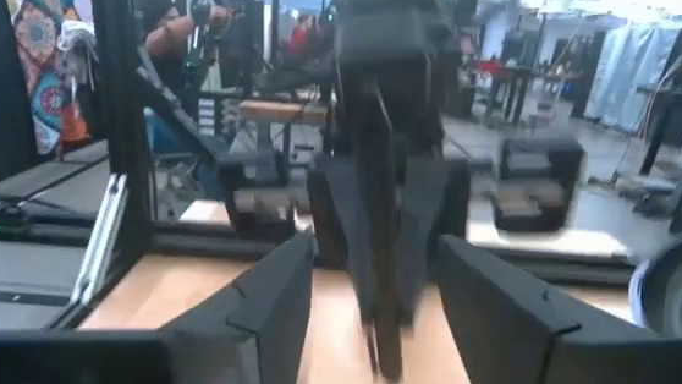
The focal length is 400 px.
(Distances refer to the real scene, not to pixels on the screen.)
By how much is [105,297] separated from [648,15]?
4.792 metres

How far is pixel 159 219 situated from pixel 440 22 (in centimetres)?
47.4

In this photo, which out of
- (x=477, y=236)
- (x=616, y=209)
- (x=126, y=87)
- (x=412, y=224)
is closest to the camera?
(x=412, y=224)

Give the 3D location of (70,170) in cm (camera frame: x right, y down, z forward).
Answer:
(-201.1, -15.9, 287.9)

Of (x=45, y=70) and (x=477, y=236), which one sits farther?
(x=45, y=70)

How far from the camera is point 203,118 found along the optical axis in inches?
71.08

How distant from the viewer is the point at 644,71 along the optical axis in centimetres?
368.7

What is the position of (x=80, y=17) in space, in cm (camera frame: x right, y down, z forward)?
(-203.7, -136.0, 302.0)

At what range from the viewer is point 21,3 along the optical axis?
2646mm

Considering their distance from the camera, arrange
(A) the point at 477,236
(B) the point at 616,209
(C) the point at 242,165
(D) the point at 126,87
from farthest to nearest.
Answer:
(B) the point at 616,209
(A) the point at 477,236
(D) the point at 126,87
(C) the point at 242,165

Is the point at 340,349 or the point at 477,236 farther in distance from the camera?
the point at 477,236

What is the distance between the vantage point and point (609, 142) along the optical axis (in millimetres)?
4168

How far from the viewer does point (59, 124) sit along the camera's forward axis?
296.5 centimetres

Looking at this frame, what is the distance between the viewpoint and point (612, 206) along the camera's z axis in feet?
10.828

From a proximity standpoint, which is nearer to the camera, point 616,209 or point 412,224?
point 412,224

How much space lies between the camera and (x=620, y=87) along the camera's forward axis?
387.9 centimetres

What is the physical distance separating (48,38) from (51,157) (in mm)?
866

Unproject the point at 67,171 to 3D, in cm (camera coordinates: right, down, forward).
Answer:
(-201.1, -14.9, 285.1)

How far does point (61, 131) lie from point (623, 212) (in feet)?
14.633

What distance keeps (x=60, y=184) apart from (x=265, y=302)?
10.490 ft

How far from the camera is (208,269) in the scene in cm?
50.1

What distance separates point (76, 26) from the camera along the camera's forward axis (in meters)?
1.710

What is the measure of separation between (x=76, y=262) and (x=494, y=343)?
55.9cm
